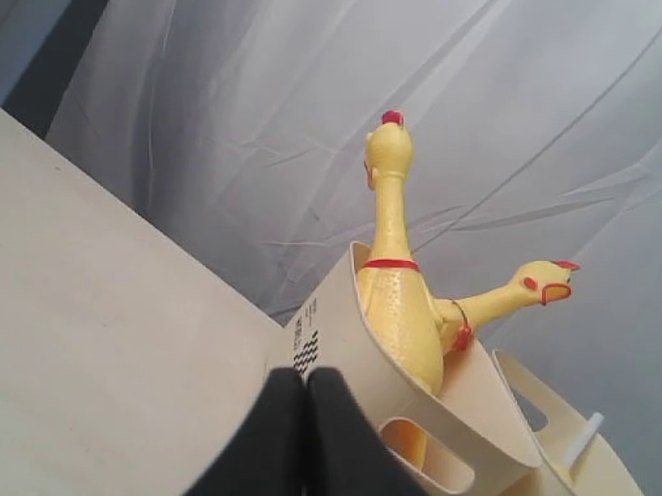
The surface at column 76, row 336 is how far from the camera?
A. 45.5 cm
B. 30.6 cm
A
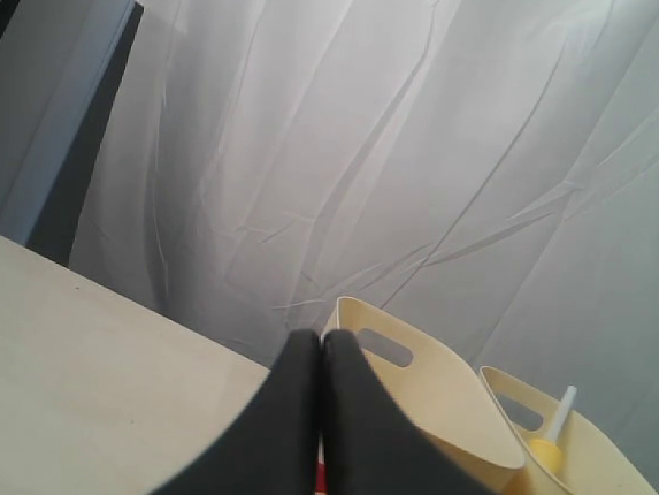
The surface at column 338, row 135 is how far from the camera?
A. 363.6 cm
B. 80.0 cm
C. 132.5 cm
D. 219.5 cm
B
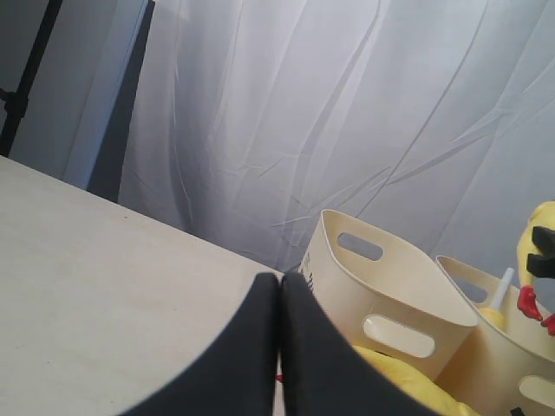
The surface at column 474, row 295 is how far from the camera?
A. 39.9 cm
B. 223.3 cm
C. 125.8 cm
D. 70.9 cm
D
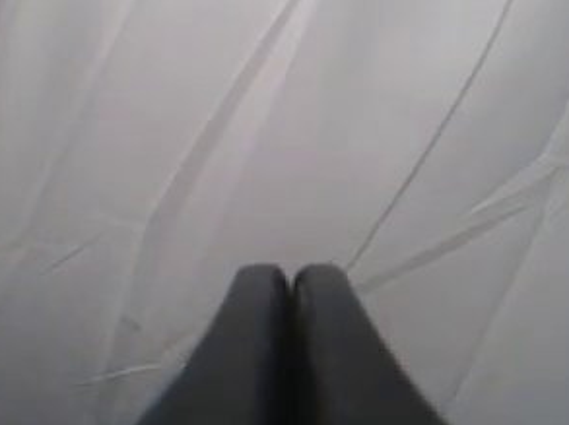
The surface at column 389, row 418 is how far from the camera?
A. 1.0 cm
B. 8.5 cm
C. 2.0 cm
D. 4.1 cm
B
